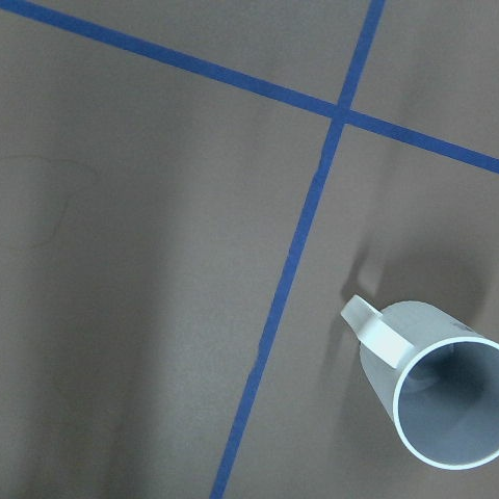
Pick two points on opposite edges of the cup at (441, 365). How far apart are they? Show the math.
Real size: about 11.6 cm
Edges: (406, 301), (492, 458)
Size in pixels = sqrt((492 - 406)^2 + (458 - 301)^2) = 179 px
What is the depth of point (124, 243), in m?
0.350
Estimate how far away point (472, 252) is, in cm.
36.8
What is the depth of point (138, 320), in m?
0.360
